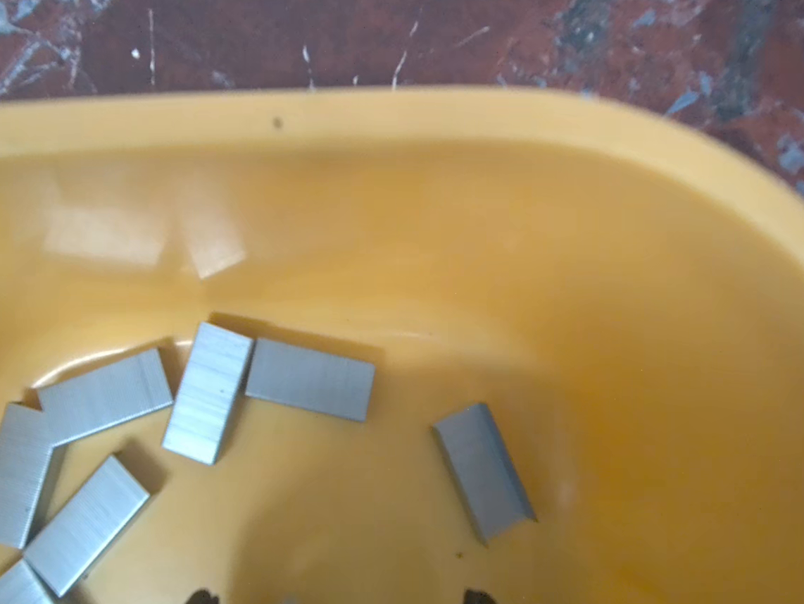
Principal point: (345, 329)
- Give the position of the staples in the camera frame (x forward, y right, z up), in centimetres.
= (10.2, -5.3, -3.6)
